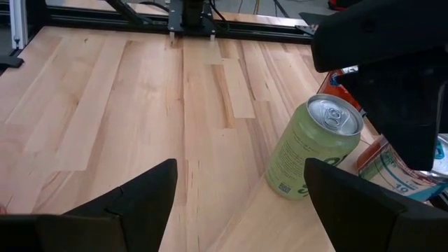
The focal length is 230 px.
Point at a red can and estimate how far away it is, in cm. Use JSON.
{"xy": [332, 87], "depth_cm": 28.0}
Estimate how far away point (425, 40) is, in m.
0.087
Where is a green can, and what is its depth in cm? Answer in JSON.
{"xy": [320, 136], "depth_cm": 20.0}
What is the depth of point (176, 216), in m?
0.292
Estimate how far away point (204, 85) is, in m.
0.485
